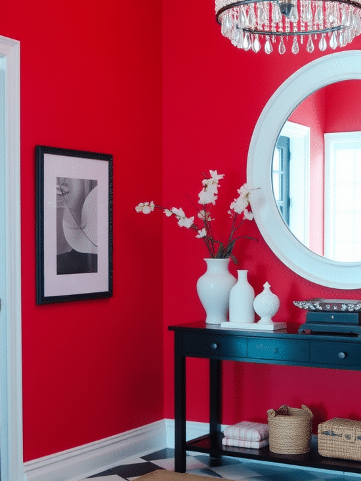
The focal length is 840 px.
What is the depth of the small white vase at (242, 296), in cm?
459.8
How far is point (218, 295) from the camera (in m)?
4.711
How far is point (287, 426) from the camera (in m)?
4.402
